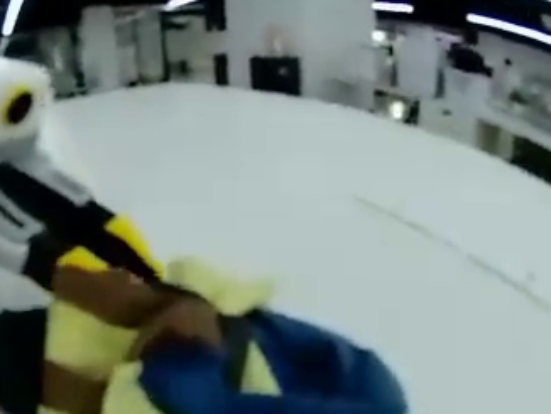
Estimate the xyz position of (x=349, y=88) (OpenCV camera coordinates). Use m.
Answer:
(0.631, -0.968, 2.766)

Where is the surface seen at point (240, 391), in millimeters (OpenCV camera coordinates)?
(-12, 77, 135)

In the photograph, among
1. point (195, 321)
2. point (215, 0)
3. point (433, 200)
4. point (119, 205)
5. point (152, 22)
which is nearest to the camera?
point (195, 321)

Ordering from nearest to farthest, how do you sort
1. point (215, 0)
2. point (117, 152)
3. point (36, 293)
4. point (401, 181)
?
point (36, 293)
point (401, 181)
point (117, 152)
point (215, 0)

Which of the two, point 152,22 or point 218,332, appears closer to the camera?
point 218,332

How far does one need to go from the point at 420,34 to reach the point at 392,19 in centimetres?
366.6

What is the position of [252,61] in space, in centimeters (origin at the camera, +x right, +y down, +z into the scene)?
(-12.7, -114.4, 262.9)

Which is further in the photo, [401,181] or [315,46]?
[315,46]

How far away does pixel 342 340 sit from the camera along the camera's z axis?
0.20 meters

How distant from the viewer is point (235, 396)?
0.404 ft

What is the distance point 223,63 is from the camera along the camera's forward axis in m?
3.18

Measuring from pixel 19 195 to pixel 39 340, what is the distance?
10.0 cm

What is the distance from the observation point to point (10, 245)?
0.475 feet

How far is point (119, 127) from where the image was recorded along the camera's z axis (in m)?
0.79

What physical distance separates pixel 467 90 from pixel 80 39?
5.30m

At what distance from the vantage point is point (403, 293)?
0.919 feet

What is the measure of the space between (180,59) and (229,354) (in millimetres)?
5849

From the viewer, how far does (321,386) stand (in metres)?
0.18

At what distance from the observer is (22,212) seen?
6.25 inches

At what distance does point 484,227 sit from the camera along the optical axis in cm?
42.3

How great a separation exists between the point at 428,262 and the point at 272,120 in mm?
617

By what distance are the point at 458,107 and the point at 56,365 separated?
232.2 cm

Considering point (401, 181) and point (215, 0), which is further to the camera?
point (215, 0)
